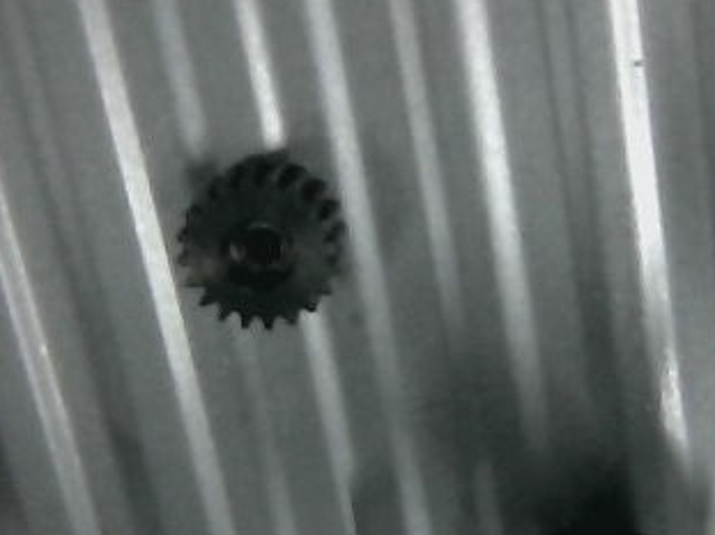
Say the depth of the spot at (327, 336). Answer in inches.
Around 6.1 in
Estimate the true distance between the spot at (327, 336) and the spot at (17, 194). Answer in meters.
Around 0.047 m
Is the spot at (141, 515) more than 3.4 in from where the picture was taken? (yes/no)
Yes
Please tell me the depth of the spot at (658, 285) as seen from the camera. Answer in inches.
Around 5.8 in
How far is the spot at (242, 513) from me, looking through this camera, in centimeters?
Around 16.3 cm
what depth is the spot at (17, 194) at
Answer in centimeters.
Around 15.2 cm
